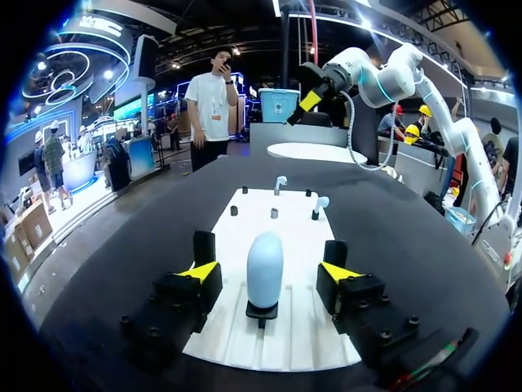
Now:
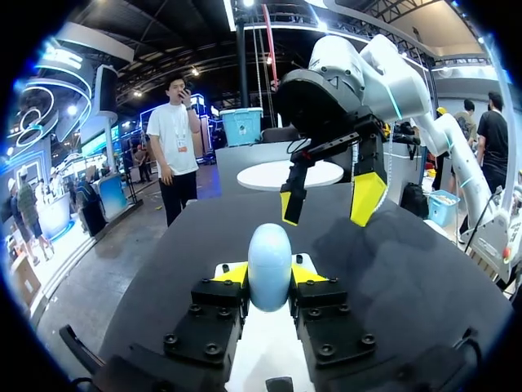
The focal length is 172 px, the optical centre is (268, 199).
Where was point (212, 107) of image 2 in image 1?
[251, 87]
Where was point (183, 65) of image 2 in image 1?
[225, 44]
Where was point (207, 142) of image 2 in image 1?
[242, 120]
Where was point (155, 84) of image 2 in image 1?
[194, 59]
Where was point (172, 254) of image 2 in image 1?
[201, 185]
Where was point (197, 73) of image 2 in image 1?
[239, 52]
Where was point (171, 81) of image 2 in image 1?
[217, 52]
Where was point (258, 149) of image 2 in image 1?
[292, 128]
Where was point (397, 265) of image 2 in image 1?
[397, 221]
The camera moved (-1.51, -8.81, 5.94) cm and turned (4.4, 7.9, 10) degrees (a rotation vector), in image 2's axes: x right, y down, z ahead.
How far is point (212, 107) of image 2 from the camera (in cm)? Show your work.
Same point in image 1: (251, 87)
Lens distortion: too large to triangulate
Estimated depth ≈ 470.1 cm
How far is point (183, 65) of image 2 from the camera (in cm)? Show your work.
Same point in image 1: (225, 44)
Lens distortion: too large to triangulate
Estimated depth ≈ 386.8 cm
